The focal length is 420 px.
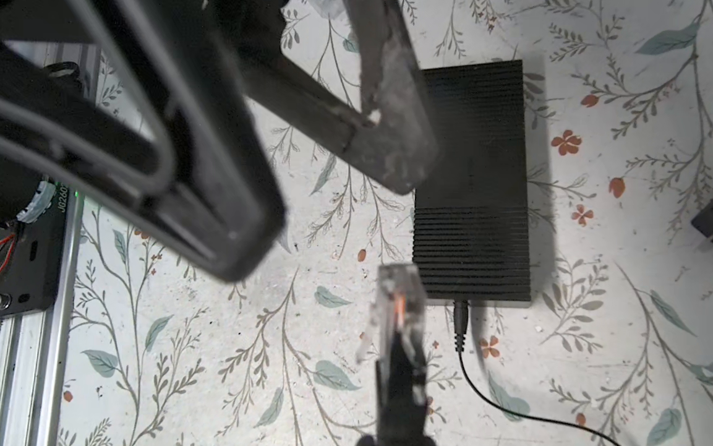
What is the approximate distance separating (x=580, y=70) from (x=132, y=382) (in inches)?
14.36

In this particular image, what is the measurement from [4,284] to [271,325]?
23.1 cm

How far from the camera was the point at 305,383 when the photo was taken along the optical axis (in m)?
0.267

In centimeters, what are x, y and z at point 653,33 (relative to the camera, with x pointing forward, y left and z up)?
(25.2, -19.5, 11.6)

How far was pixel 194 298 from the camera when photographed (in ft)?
1.015

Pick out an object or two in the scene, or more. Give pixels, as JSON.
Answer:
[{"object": "clear plastic plug", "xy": [398, 303]}]

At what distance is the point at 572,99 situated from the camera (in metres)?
0.259

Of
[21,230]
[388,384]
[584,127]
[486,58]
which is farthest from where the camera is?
[21,230]

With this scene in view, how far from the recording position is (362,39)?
8.8 centimetres

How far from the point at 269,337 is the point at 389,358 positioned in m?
0.220

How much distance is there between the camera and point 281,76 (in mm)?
111

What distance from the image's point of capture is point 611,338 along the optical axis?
217 mm

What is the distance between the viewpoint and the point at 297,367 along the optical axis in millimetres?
271

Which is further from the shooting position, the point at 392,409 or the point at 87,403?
the point at 87,403

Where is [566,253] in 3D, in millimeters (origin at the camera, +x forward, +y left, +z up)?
(236, -125, -17)

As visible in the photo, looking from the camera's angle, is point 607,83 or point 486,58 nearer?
point 607,83

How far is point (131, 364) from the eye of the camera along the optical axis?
0.311 meters

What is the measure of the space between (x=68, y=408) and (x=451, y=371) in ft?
0.893
